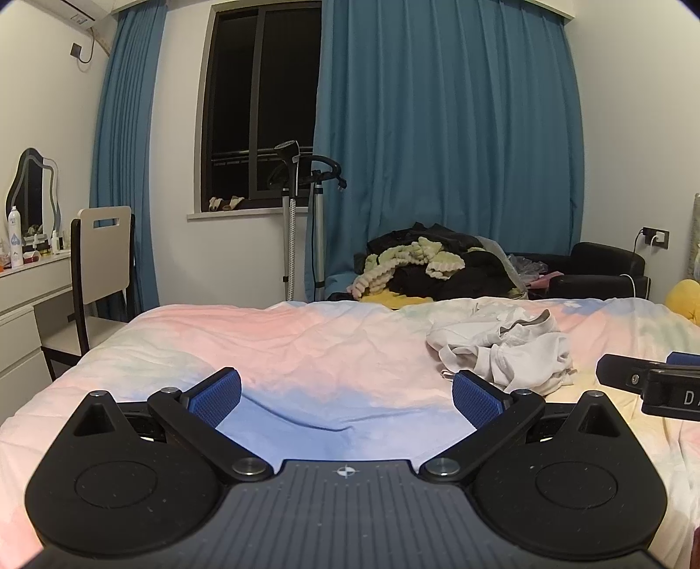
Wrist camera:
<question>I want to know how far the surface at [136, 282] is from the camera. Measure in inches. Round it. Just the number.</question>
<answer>64</answer>
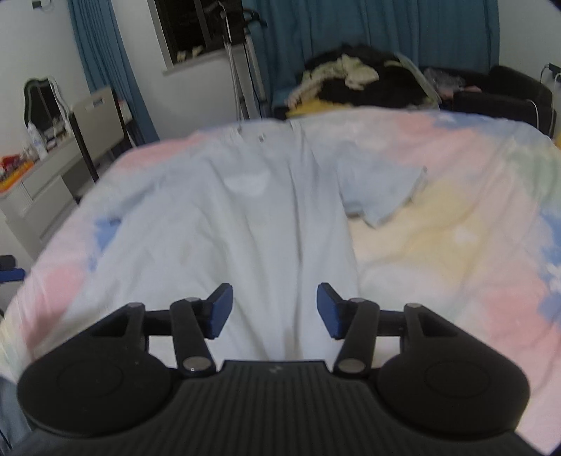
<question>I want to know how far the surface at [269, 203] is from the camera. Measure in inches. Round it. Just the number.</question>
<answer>17</answer>
